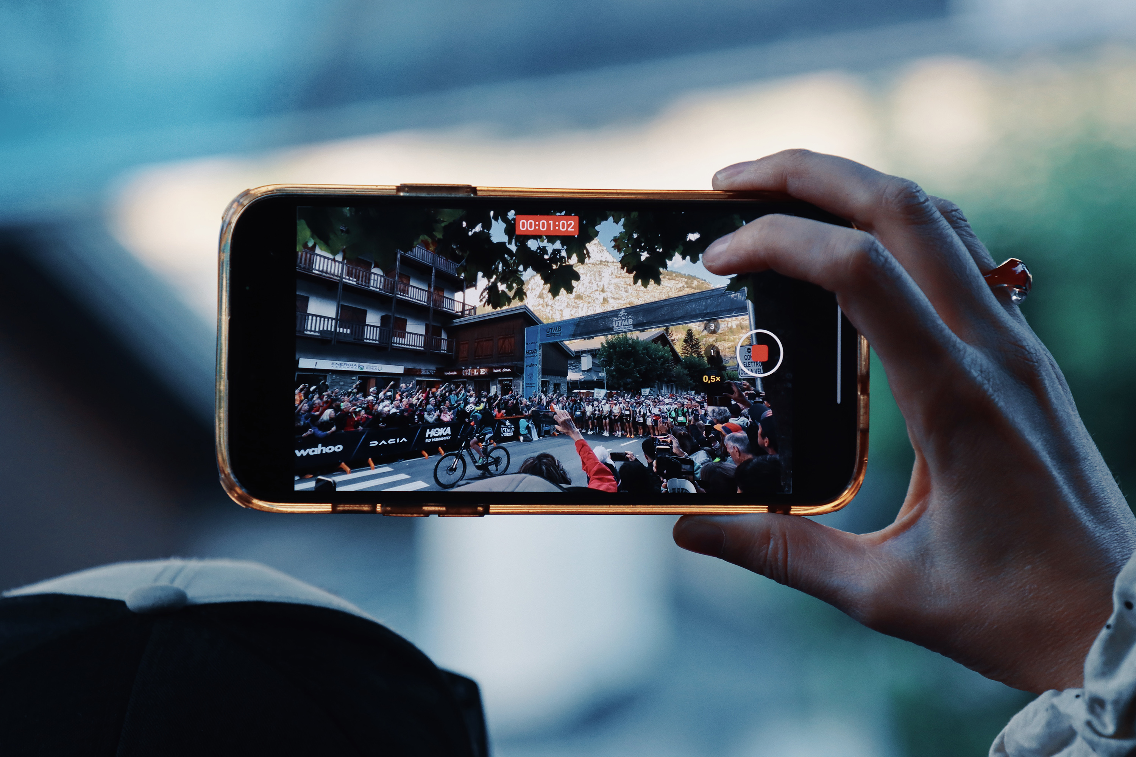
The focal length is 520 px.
If you measured the smartphone with a tape, what would you get along its longest side? Answer in m.
=> 0.156m
Estimate the physical length of the gold phone case from the picture. Answer in m.
=> 0.152m
Does the gold phone case measure less than 0.052m from side to side? True or false?
=> false
